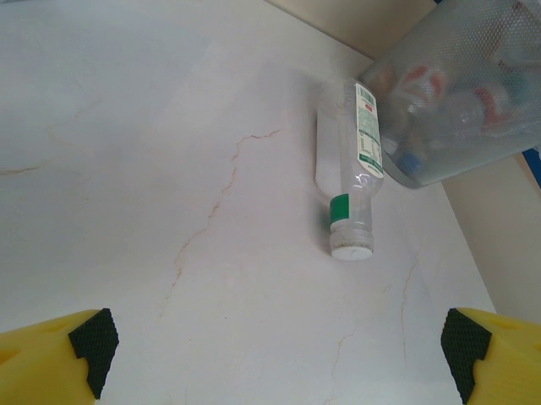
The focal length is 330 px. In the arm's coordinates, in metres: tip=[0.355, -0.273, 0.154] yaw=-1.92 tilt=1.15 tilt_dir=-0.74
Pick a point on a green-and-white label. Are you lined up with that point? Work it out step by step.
Green-and-white label: at (368, 135)
Where the gripper would land if it went straight down: (118, 364)
Error right in the image ≈ 0.180 m
Error up in the image ≈ 0.222 m
Image right, in the arm's axes = (cos(yaw), sin(yaw)) = (cos(-1.92), sin(-1.92)) = (-0.342, -0.940)
Image up, in the arm's axes = (-sin(yaw), cos(yaw)) = (0.940, -0.342)
Move = error right * image right + error up * image up = 0.180 * (-0.342, -0.940) + 0.222 * (0.940, -0.342) = (0.147, -0.245) m
Goal = tip + move = (0.355, -0.273) + (0.147, -0.245) = (0.502, -0.518) m
Length of the move = sqrt(0.147^2 + (-0.245)^2) = 0.286 m
Lined up (within 0.02 m)? 0.286 >= 0.02, so no
